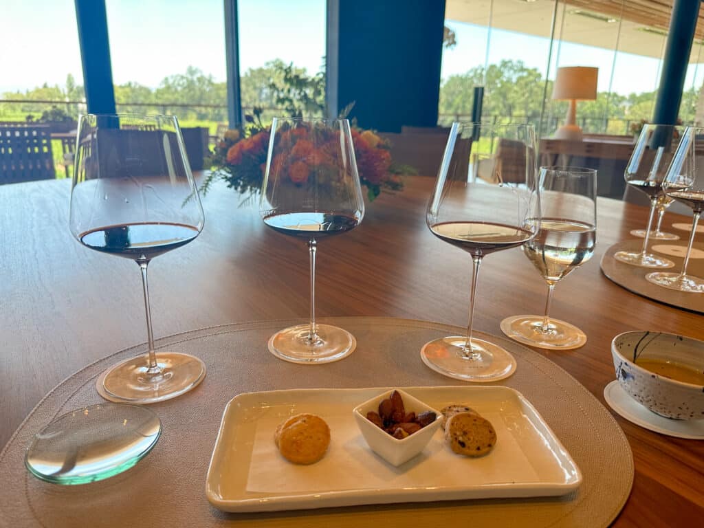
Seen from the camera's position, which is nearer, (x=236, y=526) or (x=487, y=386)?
(x=236, y=526)

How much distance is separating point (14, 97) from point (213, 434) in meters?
4.93

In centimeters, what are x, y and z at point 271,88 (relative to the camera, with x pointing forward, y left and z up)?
(161, 27, 59)

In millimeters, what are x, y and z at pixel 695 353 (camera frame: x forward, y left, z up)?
(624, -443, -116)

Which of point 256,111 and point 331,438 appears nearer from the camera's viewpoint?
point 331,438

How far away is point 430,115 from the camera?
6.47 m

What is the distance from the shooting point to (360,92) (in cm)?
580

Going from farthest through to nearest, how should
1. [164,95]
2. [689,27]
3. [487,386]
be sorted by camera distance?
[689,27]
[164,95]
[487,386]

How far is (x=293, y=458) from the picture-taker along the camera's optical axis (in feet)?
1.54

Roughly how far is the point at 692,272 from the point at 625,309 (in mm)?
358

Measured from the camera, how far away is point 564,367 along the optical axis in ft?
2.32

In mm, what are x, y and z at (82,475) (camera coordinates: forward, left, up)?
(450, 251, -197)

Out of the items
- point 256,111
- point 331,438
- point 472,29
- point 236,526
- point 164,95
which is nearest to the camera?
point 236,526

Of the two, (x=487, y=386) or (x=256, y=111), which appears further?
(x=256, y=111)

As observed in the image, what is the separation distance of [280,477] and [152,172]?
41 cm

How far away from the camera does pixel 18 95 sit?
13.9ft

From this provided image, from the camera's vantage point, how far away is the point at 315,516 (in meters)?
0.42

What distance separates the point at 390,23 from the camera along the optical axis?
579 cm

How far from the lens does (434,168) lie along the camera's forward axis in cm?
294

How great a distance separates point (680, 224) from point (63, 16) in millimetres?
4611

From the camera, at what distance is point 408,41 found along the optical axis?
600 cm

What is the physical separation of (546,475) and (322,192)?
1.58ft

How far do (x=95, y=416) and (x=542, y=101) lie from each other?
8.69 metres
